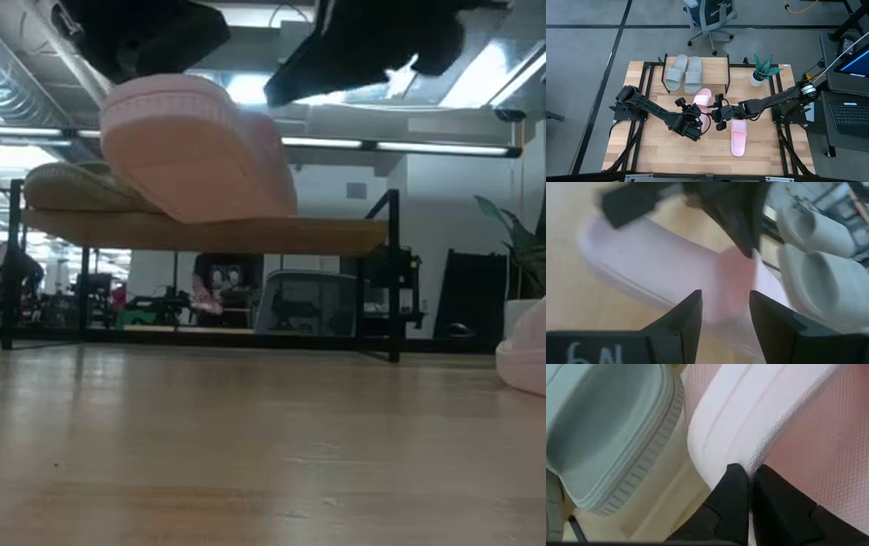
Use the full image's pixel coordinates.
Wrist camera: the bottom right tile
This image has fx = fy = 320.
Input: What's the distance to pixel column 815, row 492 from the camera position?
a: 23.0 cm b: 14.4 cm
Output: b
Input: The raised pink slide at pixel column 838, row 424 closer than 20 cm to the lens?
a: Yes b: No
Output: a
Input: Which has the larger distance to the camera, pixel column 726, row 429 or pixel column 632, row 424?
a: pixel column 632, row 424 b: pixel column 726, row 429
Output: a
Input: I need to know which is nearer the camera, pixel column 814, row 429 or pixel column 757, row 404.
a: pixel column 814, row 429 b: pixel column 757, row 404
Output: b
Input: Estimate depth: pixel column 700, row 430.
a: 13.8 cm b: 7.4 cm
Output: a
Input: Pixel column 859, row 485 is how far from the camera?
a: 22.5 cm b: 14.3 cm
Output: b
